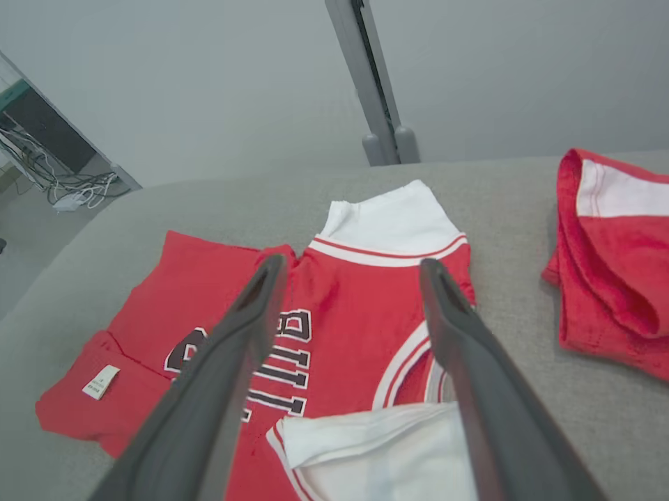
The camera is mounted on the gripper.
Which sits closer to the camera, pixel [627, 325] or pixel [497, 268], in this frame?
pixel [627, 325]
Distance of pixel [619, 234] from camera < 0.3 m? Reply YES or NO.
YES.
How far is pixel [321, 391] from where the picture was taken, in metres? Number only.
0.257
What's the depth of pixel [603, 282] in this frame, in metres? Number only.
0.196
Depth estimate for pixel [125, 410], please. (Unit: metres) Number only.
0.311
